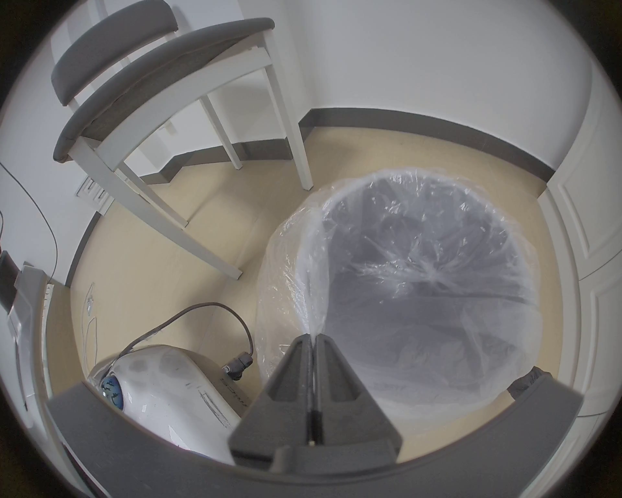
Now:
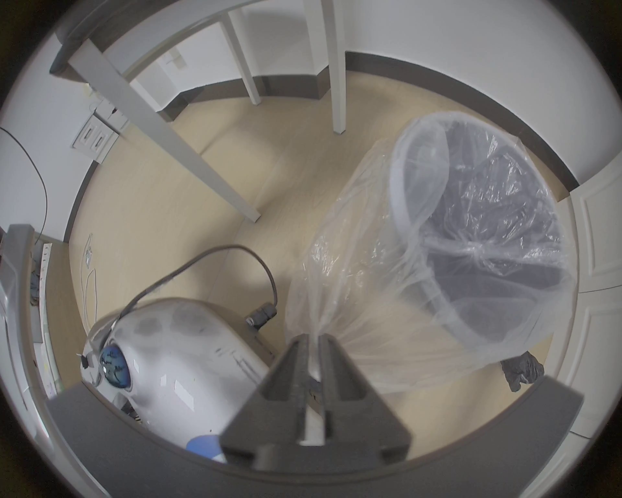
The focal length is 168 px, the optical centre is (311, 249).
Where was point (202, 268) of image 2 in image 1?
[193, 323]
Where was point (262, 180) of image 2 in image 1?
[243, 240]
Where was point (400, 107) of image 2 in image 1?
[363, 154]
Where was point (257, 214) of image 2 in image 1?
[239, 272]
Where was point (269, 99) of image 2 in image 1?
[249, 163]
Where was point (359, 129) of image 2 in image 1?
[326, 183]
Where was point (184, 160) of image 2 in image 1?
[167, 234]
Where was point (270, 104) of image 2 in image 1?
[250, 167]
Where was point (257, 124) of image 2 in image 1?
[239, 188]
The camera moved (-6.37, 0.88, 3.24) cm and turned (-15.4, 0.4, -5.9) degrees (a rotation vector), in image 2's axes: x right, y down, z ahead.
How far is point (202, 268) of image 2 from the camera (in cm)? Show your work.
Same point in image 1: (193, 323)
Lens distortion: too large to triangulate
Depth by eye: about 38.5 cm
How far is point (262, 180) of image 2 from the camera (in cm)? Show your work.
Same point in image 1: (243, 240)
Lens distortion: small
With the camera's turn undone = (243, 240) rotated by (15.4, -0.4, 5.9) degrees = (241, 185)
Disparity in x = 241 - 262 = -21 px
Pixels from centre = 241 - 311 = -70 px
Depth = (focal length * move right - pixels from centre * move ahead) / disparity = (168 * (-6.37) - (-70) * 3.24) / (-21) = (-1070.16 - (-226.8)) / (-21) = -843.36 / (-21) = 40.2 cm
